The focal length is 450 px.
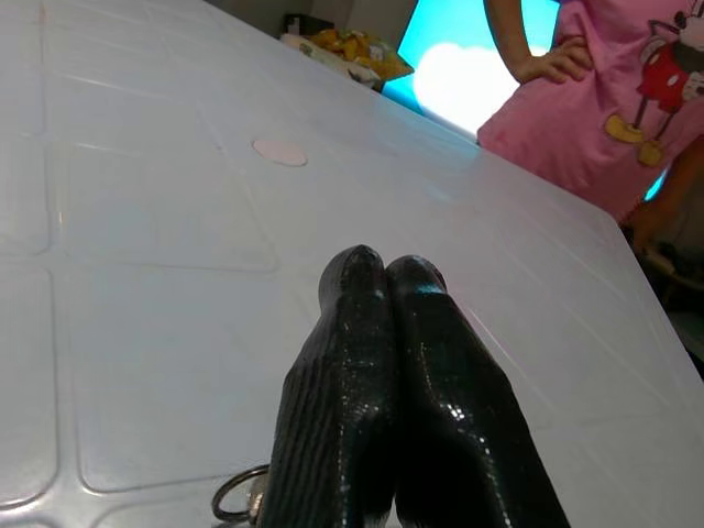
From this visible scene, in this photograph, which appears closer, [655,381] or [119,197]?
[119,197]

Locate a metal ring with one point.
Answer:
(237,493)

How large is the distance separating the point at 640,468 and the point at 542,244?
10.06 inches

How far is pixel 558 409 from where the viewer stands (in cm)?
24.3

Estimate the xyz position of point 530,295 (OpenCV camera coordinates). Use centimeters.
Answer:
(14.0, 2.5, 34.3)

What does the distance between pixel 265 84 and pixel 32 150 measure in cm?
31.5

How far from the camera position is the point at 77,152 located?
262 millimetres

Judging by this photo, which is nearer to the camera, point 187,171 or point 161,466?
point 161,466

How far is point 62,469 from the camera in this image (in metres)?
0.131

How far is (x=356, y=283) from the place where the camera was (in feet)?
0.256

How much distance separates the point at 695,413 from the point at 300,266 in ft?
0.929

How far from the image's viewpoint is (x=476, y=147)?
68.2 centimetres

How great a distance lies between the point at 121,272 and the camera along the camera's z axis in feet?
0.658

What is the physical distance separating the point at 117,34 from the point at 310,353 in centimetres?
52.8

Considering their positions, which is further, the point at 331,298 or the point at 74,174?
the point at 74,174

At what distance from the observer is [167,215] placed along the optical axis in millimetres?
247

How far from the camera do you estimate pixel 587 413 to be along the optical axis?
251 mm

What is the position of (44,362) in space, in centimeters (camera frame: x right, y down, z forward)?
(-10.7, 3.5, 15.4)
